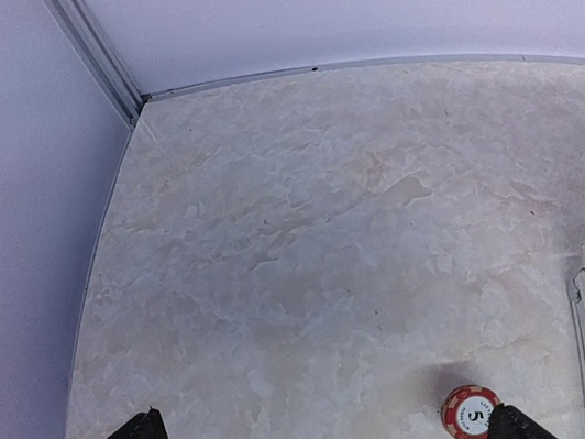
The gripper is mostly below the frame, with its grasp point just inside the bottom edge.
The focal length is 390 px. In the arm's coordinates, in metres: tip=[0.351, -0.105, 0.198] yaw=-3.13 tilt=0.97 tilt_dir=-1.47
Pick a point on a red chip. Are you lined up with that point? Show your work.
Red chip: at (468, 405)
Going straight down, the gripper lands at: (357, 437)
Offset right in the picture ≈ 0.076 m
Offset up in the picture ≈ 0.015 m
Picture right, in the arm's axes = (cos(yaw), sin(yaw)) = (cos(-3.13), sin(-3.13)) = (-1.000, -0.012)
Picture up, in the arm's axes = (-sin(yaw), cos(yaw)) = (0.012, -1.000)
Move = offset right * picture right + offset up * picture up = 0.076 * (-1.000, -0.012) + 0.015 * (0.012, -1.000) = (-0.076, -0.016) m
Target = tip + move = (0.351, -0.105) + (-0.076, -0.016) = (0.275, -0.121) m
Length of the move = sqrt((-0.076)^2 + (-0.016)^2) = 0.078 m
Lined up (within 0.02 m)? 0.078 >= 0.02, so no
